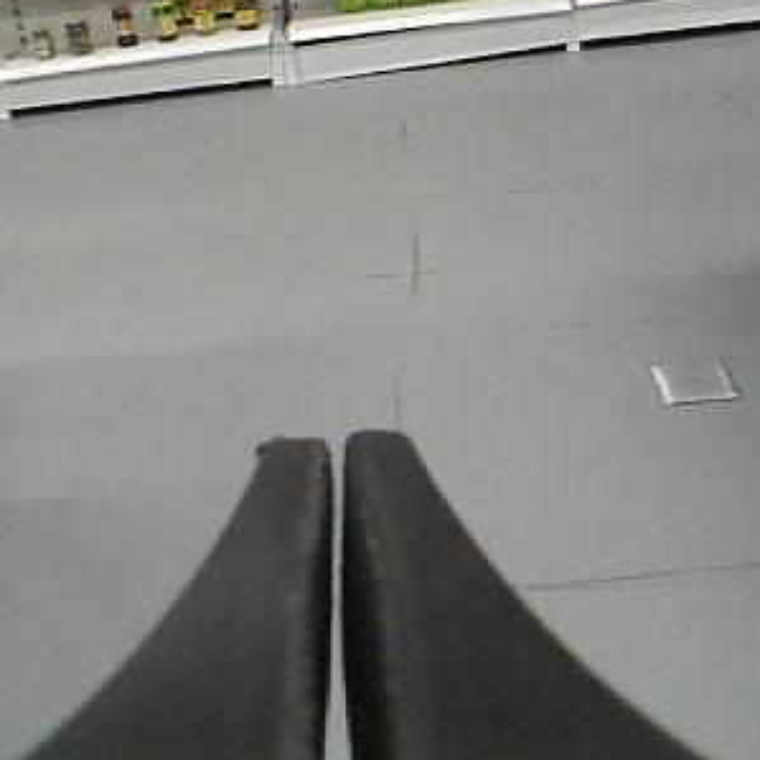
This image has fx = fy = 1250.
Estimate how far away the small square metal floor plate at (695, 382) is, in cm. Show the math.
Real span ≈ 11.5 cm
Endpoints: (657, 385), (731, 380)
Span in pixels = √((731 - 657)² + (385 - 380)²) = 74 px
Depth = focal length × real span / span in pixels = 1250 × 11.5 / 74 = 194.3 cm
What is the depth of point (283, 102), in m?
3.824
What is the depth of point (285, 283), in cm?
256.5
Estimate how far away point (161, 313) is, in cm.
251.8
